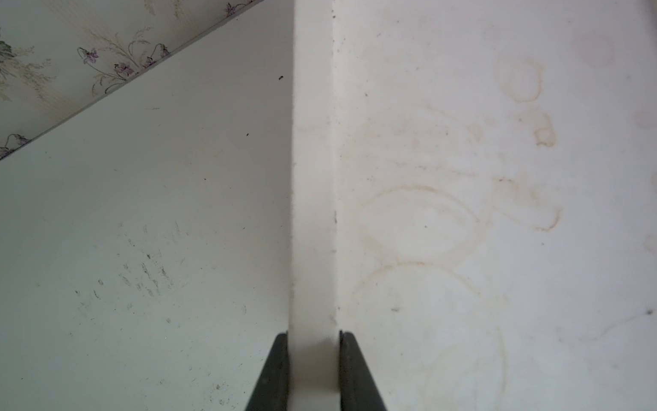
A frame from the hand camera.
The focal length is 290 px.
> Distance between pixel column 105, row 105 and pixel column 76, row 316 please
[A] 125 millimeters
[B] 266 millimeters
[C] 182 millimeters
[B] 266 millimeters
> Distance between pixel column 225, row 328 and pixel column 645, row 87 please
[A] 589 millimeters
[B] 388 millimeters
[B] 388 millimeters
> Distance between pixel column 195, row 103 and pixel column 9, row 230 please
[A] 1942 millimeters
[B] 285 millimeters
[C] 1024 millimeters
[D] 540 millimeters
[B] 285 millimeters
